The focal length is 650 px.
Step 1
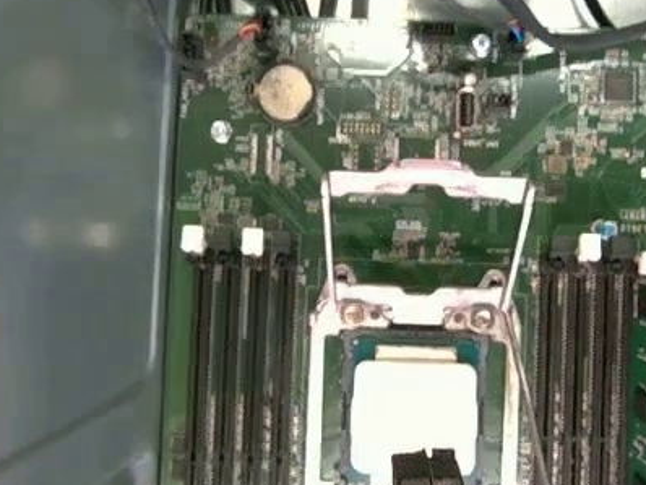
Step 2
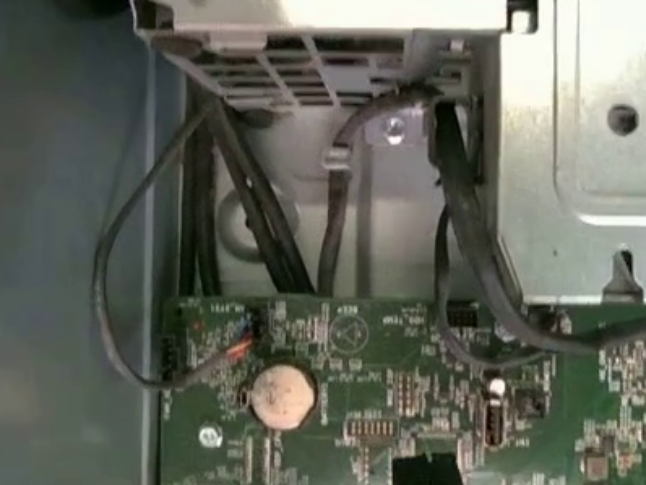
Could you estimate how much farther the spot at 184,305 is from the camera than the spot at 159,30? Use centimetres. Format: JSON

{"estimate_cm": 7.9}

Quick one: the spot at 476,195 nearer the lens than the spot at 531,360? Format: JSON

{"estimate": true}

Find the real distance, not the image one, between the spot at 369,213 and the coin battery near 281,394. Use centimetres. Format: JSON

{"estimate_cm": 6.6}

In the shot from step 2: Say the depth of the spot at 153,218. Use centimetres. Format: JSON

{"estimate_cm": 20.8}

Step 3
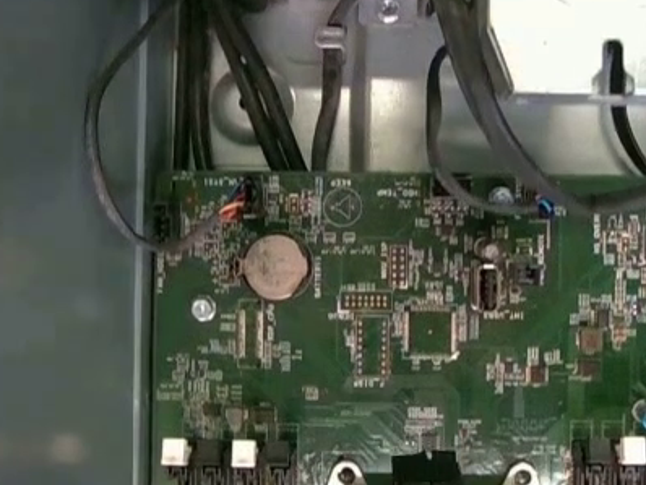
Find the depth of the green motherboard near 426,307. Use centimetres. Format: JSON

{"estimate_cm": 20.4}

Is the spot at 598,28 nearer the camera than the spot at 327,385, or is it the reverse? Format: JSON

{"estimate": "spot at 598,28"}

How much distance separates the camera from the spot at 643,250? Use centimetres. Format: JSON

{"estimate_cm": 19.6}

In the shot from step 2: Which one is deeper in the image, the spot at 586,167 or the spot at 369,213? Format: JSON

{"estimate": "spot at 369,213"}

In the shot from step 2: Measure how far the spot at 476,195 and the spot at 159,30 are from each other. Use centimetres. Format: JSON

{"estimate_cm": 7.4}

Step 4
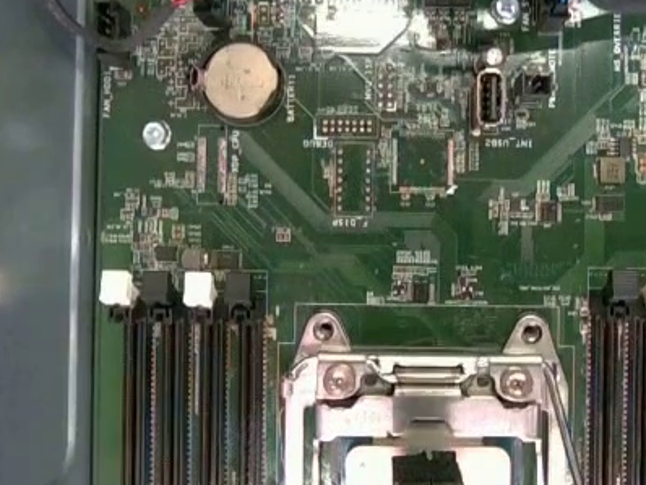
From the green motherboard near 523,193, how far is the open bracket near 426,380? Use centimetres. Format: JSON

{"estimate_cm": 5.6}

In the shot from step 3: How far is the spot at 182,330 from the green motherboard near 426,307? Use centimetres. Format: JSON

{"estimate_cm": 7.8}

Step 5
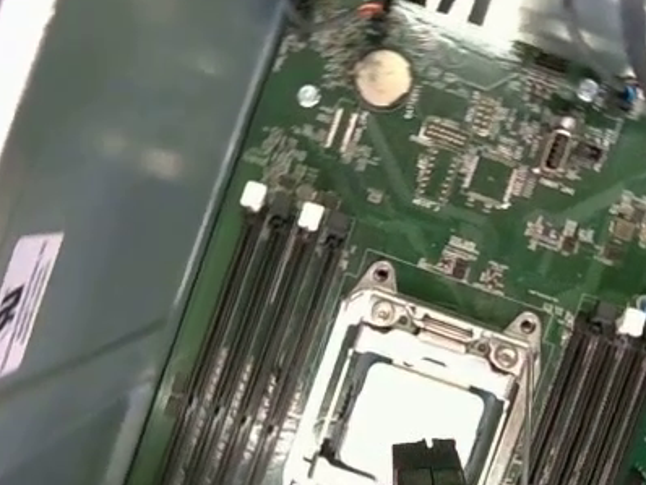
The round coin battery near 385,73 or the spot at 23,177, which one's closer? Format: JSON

{"estimate": "spot at 23,177"}

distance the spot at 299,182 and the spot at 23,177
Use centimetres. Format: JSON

{"estimate_cm": 12.7}

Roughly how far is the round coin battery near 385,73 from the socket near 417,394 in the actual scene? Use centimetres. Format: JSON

{"estimate_cm": 11.3}

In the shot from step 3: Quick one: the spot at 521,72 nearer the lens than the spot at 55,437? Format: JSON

{"estimate": true}

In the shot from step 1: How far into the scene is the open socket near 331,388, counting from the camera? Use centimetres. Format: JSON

{"estimate_cm": 23.4}

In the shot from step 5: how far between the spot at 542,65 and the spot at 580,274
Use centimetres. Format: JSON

{"estimate_cm": 7.6}

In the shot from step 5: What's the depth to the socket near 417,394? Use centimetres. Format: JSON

{"estimate_cm": 22.5}

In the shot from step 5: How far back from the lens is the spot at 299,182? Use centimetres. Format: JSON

{"estimate_cm": 23.5}

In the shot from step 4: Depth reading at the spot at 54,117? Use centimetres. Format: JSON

{"estimate_cm": 16.5}

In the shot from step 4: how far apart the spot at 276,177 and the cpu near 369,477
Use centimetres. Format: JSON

{"estimate_cm": 8.2}

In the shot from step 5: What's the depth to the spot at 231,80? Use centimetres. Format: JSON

{"estimate_cm": 20.7}

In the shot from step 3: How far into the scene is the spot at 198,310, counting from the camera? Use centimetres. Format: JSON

{"estimate_cm": 21.0}

